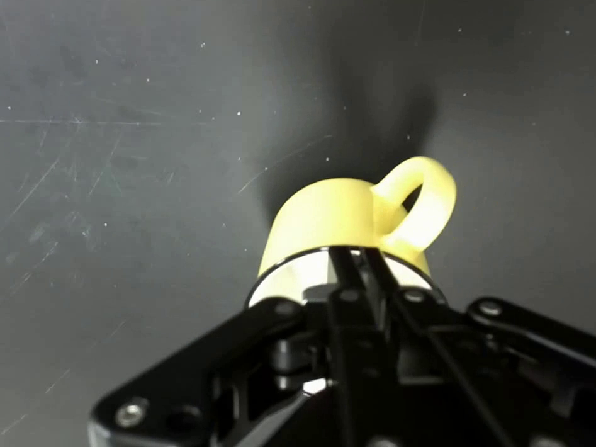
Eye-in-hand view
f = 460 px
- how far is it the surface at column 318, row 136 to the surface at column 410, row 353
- 17.0 centimetres
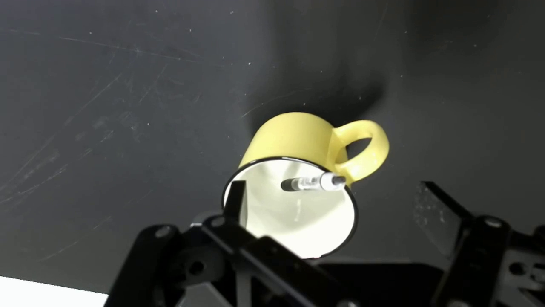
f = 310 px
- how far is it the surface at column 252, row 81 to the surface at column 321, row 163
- 10.6 centimetres
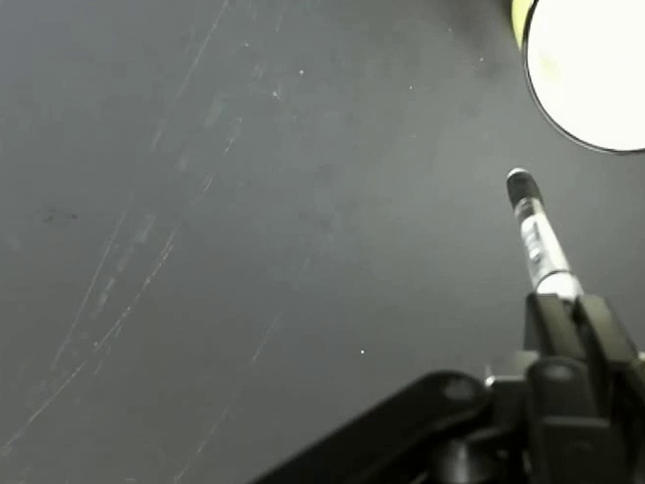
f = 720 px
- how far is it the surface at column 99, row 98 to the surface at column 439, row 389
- 33.8 centimetres
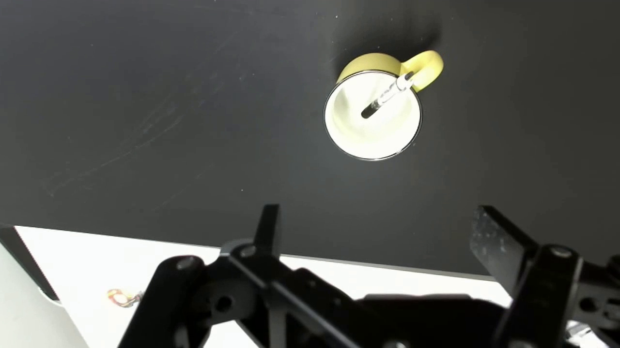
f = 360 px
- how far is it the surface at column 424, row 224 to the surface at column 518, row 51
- 26.3 centimetres
